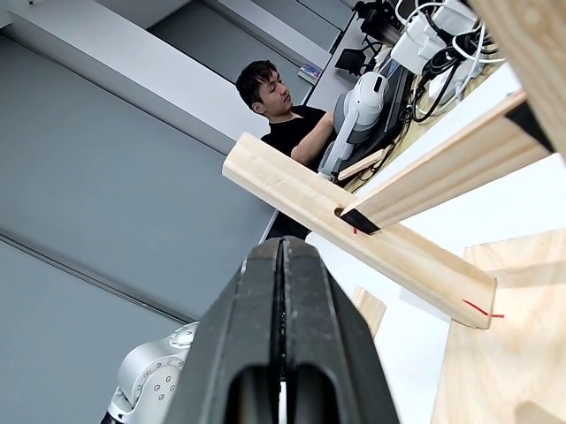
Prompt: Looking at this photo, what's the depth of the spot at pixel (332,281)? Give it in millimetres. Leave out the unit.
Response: 71

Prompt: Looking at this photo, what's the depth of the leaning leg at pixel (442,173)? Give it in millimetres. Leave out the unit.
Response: 123

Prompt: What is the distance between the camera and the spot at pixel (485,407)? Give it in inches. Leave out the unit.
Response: 6.1

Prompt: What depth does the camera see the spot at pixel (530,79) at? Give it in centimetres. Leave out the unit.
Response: 7.4

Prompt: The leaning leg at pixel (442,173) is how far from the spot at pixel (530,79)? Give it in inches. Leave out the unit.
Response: 2.0

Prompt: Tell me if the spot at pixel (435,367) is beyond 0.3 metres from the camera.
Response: No

